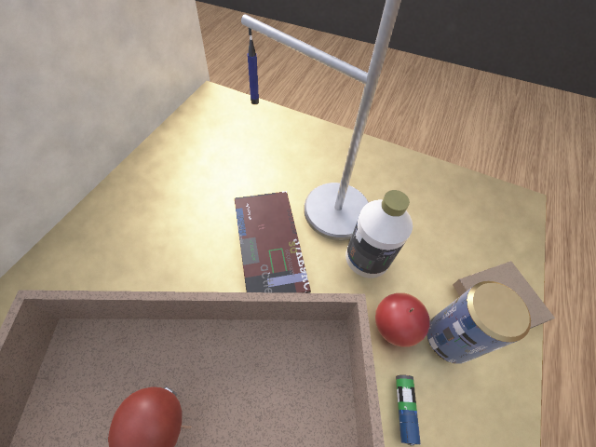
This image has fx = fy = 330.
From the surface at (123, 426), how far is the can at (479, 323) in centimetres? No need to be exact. approx. 36 cm
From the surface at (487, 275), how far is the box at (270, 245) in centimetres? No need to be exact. approx. 32 cm
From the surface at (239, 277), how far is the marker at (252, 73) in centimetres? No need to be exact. approx. 28 cm
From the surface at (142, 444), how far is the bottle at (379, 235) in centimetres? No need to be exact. approx. 32 cm
